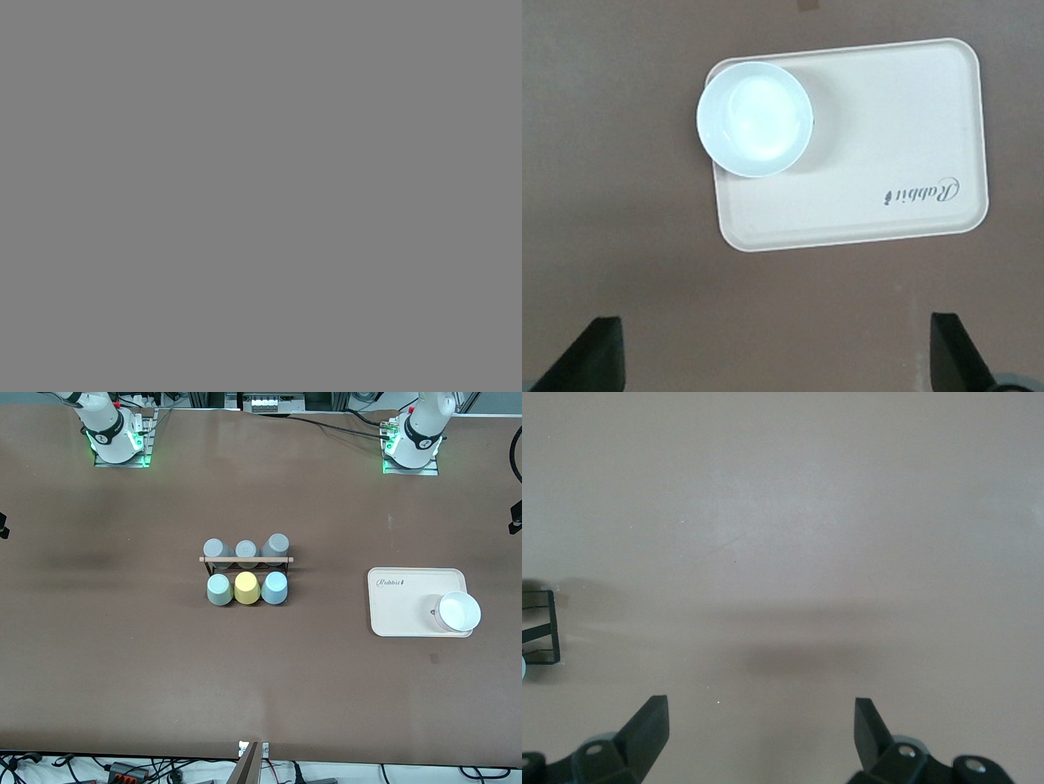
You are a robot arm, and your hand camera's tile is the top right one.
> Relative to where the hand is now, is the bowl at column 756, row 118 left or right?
Left
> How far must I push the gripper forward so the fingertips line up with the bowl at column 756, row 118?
0.414 m
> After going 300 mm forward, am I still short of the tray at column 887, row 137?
Yes
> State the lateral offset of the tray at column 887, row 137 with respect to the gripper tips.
Right by 0.095 m
